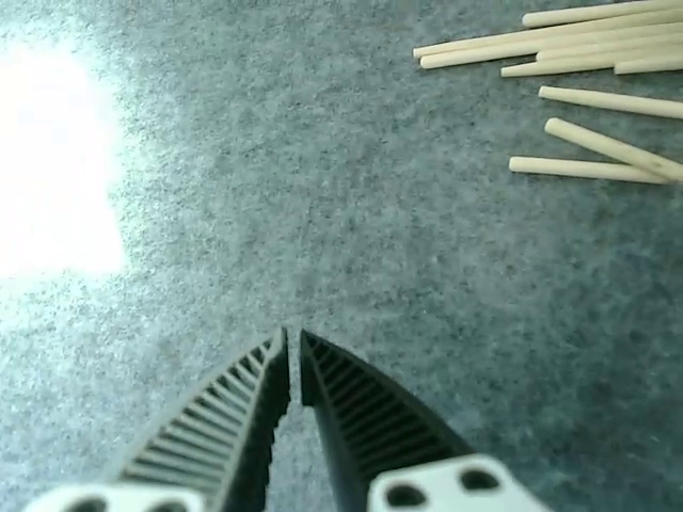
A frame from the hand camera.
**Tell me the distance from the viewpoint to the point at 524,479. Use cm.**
Around 14 cm.

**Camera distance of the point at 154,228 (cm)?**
Somewhere near 22 cm.

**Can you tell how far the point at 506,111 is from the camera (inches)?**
8 in or so.

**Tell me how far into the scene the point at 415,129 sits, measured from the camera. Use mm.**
Close to 202 mm.

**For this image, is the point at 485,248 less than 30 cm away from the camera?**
Yes

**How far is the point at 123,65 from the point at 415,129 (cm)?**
18 cm

